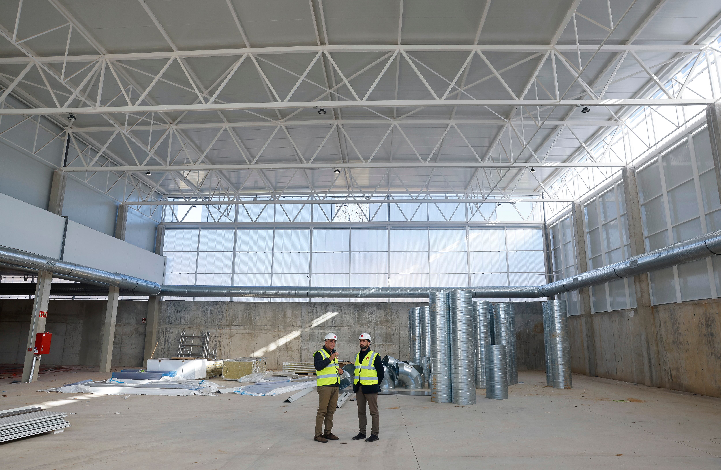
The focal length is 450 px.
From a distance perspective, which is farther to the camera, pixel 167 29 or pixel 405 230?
pixel 405 230

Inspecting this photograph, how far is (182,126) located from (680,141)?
2078 cm

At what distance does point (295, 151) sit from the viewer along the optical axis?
2377 cm

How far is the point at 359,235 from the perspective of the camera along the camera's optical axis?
30.3m

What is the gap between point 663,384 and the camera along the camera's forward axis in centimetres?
1819

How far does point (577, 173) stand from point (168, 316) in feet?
86.5

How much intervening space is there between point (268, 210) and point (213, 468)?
24358 mm

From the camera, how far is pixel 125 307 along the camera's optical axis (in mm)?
29062

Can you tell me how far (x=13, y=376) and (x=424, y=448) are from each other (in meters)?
21.0

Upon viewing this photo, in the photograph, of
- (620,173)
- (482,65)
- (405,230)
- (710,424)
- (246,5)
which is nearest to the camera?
(710,424)

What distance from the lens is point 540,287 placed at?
27.1 m

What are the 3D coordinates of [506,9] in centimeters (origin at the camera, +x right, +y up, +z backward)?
(432, 667, -1348)

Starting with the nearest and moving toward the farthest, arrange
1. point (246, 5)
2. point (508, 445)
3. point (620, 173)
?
point (508, 445), point (246, 5), point (620, 173)

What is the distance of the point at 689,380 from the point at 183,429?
17.3m

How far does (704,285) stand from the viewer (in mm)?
16156

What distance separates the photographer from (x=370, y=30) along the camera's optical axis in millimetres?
14391

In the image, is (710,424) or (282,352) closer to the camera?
(710,424)

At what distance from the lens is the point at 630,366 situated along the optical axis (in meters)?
20.3

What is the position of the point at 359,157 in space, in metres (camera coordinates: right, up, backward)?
(-0.02, 3.44, -20.12)

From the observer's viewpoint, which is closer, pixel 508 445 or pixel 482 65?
pixel 508 445

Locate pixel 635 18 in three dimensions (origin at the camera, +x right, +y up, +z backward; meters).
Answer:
(8.48, 6.66, -14.02)

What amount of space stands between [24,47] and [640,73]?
846 inches

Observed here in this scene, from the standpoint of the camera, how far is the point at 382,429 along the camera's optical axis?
10172 millimetres
